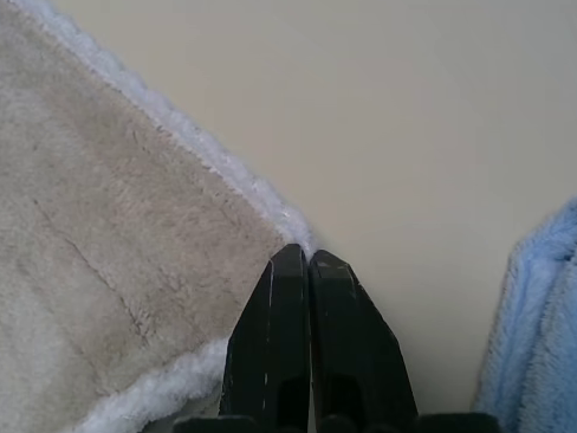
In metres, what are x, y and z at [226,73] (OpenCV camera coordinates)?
(-0.024, -0.056, 0.182)

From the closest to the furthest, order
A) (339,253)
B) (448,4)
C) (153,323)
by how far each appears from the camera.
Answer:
(153,323) < (339,253) < (448,4)

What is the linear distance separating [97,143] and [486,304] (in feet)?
0.455

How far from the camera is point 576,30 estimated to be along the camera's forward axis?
8.90 inches

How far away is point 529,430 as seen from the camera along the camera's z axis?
0.121m

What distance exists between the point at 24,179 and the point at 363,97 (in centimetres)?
12.7

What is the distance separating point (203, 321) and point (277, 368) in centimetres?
4.9

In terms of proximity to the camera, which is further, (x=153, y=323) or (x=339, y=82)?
(x=339, y=82)

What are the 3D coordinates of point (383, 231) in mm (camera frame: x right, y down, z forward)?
(33, 5, 165)

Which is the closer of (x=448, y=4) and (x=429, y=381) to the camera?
(x=429, y=381)

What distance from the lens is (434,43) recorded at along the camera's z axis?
208 millimetres

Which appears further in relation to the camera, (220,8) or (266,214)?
(220,8)

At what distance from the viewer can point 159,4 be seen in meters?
0.191

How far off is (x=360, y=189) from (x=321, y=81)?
50 mm

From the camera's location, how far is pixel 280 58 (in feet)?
0.623

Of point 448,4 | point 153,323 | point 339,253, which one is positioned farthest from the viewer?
point 448,4

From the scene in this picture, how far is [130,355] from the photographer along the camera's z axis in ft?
0.391

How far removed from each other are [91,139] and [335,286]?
94mm

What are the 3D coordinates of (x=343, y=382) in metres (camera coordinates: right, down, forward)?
(0.009, 0.028, 0.079)

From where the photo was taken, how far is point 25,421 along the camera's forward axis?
11.0cm

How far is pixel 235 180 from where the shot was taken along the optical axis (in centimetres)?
14.7

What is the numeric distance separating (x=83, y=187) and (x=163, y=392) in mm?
67

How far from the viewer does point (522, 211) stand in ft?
0.586
